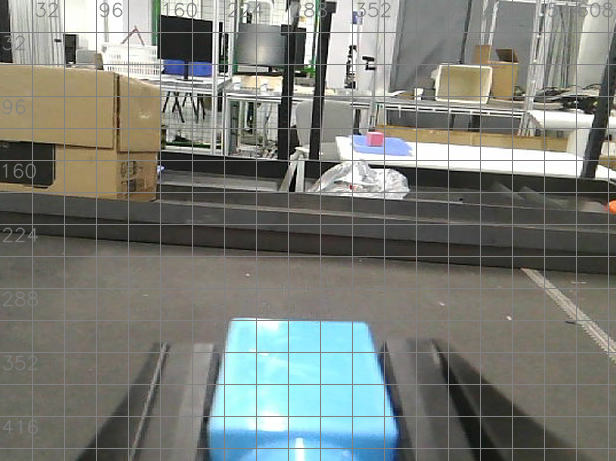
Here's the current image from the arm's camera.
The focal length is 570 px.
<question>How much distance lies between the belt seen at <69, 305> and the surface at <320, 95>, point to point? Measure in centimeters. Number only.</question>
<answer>134.8</answer>
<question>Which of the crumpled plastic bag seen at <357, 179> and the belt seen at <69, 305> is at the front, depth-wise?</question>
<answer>belt</answer>
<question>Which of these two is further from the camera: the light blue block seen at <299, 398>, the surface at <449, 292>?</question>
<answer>surface at <449, 292></answer>
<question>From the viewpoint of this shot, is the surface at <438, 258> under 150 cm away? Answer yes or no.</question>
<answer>yes</answer>
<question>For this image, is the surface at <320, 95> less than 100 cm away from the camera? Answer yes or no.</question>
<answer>no</answer>
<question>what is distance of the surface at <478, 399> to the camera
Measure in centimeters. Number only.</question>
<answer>9.2</answer>
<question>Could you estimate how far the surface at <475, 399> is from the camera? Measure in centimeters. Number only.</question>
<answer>9.2</answer>
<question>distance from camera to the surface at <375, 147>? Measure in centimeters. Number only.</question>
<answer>230.7</answer>
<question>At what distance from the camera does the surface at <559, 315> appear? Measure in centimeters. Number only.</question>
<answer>85.3</answer>
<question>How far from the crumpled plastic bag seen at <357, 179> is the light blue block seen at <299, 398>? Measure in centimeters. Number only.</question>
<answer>164.5</answer>
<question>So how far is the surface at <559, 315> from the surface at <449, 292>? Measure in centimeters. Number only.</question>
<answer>15.8</answer>
